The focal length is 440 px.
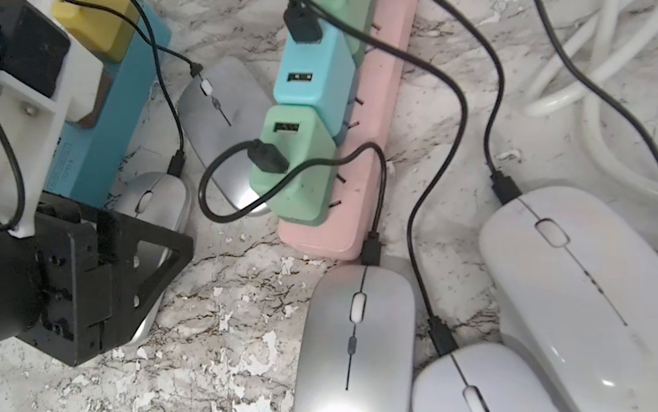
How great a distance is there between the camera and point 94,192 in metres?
0.30

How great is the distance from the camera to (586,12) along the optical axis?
26.6 cm

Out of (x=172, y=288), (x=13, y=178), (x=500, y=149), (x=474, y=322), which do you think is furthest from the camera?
(x=172, y=288)

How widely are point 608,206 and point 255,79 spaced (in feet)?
0.70

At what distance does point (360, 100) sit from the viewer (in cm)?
25.1

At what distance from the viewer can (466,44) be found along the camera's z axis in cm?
27.7

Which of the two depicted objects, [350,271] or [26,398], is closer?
[350,271]

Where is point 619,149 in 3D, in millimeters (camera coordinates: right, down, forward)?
(137, -23, 238)

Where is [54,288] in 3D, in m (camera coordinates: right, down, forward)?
(-0.120, 0.033, 0.176)

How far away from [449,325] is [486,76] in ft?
0.42

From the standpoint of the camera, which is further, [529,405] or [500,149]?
[500,149]

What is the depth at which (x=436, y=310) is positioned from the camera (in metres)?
0.23

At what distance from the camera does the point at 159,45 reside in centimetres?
33.5

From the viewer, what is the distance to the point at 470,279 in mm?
235

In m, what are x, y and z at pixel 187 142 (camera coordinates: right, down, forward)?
(-0.102, -0.041, 0.310)

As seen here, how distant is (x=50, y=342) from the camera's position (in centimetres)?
17.8

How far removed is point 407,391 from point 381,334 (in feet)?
0.09

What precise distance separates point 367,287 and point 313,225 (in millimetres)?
41

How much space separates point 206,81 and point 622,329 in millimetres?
275

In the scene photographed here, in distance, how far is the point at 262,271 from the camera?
0.26m

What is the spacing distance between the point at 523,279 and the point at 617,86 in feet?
0.36

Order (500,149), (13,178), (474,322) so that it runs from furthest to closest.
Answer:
1. (500,149)
2. (474,322)
3. (13,178)

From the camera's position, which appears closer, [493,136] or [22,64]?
[22,64]
